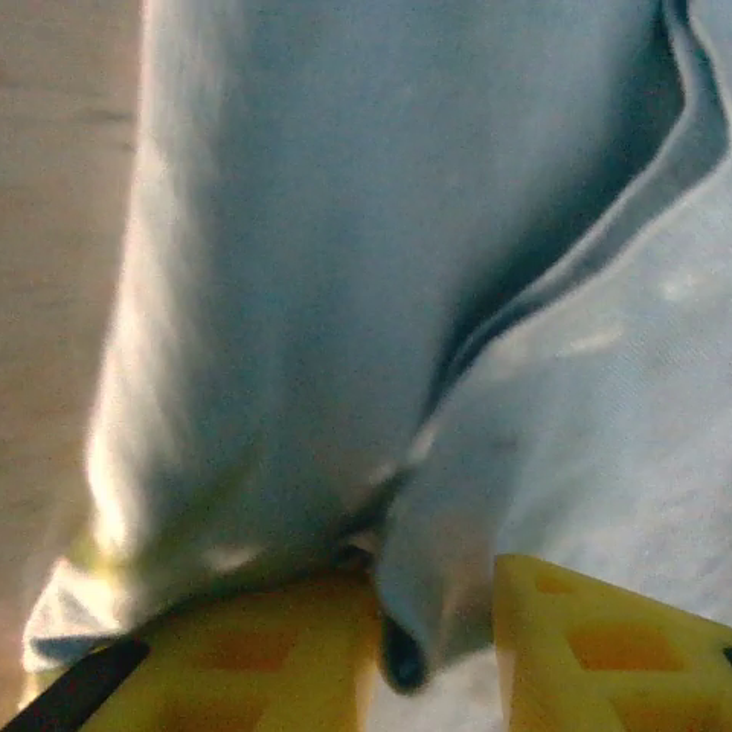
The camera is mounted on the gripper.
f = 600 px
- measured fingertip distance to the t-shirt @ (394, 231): 2.2 in
